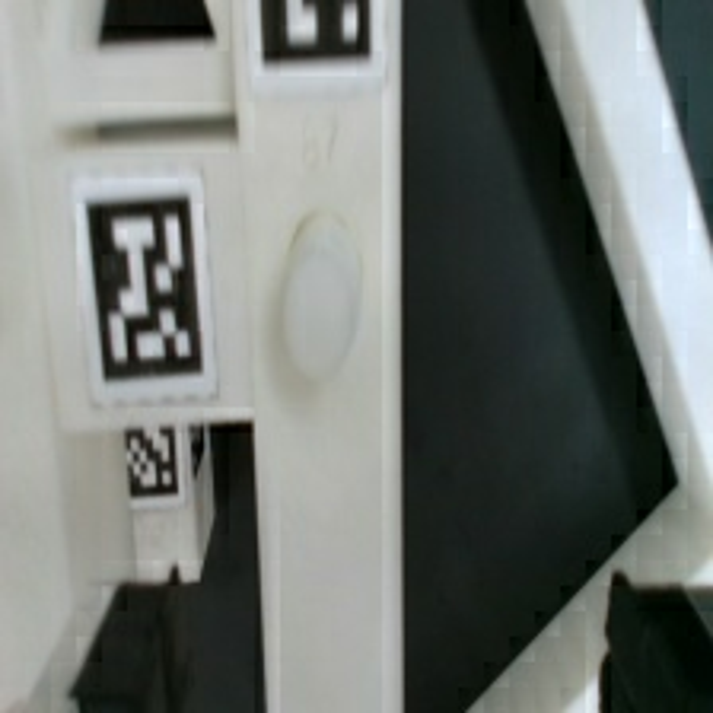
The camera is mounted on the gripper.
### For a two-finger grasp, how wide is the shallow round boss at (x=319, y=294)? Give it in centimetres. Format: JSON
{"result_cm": 1.3}

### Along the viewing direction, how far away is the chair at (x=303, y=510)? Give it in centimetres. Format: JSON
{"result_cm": 10.7}

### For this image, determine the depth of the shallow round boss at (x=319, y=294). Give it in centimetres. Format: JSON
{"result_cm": 8.3}

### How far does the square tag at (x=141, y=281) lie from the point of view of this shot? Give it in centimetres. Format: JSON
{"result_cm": 9.8}

